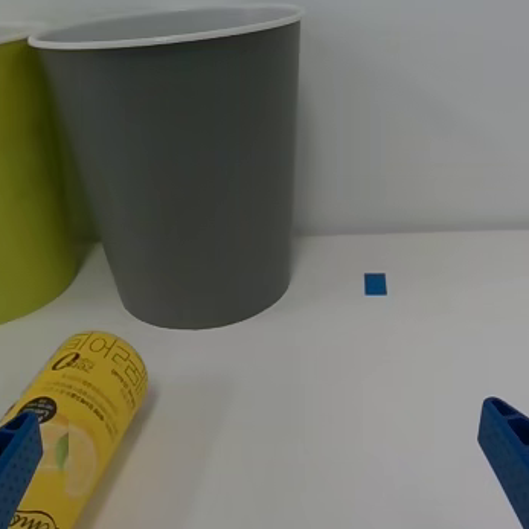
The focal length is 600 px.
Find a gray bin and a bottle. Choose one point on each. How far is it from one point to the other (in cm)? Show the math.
Gray bin: at (186, 154), depth ≈ 40.6 cm
Bottle: at (81, 406), depth ≈ 32.9 cm
Difference in the image plane ≈ 15.9 cm
Depth difference = 40.6 - 32.9 = 7.7 cm
Straight-line distance = sqrt(difference in the image plane^2 + depth difference^2) = sqrt(15.9^2 + 7.7^2) = 17.7 cm
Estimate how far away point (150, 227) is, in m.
0.440
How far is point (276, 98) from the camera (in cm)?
42.5
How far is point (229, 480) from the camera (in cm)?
34.8
